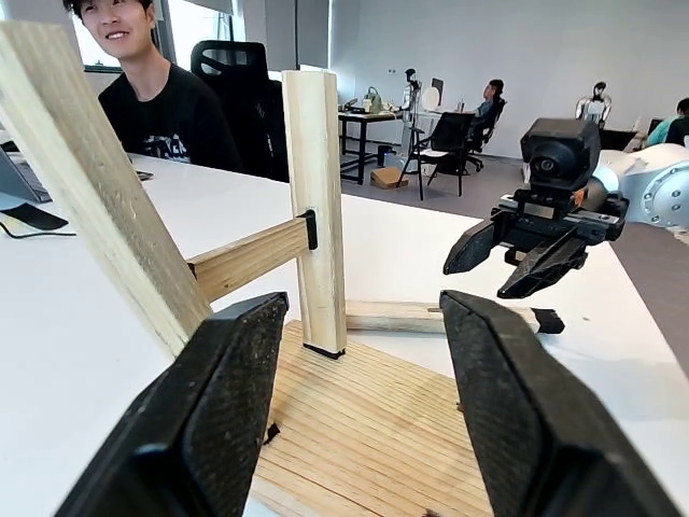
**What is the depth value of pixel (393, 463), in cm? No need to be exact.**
19 centimetres

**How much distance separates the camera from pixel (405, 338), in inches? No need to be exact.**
12 inches

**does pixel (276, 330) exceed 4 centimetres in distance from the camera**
Yes

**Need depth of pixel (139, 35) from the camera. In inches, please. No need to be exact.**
30 inches

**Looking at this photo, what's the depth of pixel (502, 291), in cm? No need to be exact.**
22 centimetres

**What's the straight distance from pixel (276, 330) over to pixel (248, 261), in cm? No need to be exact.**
10 centimetres

